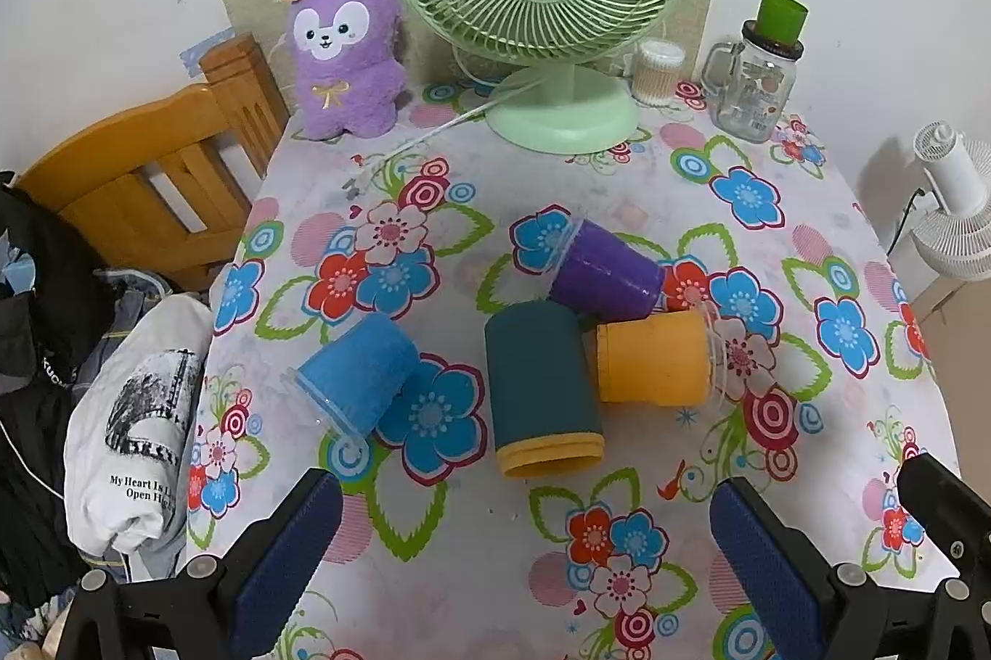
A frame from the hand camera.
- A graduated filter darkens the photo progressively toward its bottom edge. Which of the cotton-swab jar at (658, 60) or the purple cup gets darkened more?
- The purple cup.
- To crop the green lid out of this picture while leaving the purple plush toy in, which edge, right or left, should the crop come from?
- Right.
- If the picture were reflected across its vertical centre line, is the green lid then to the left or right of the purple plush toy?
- Left.
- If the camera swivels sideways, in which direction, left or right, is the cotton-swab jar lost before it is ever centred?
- Left.
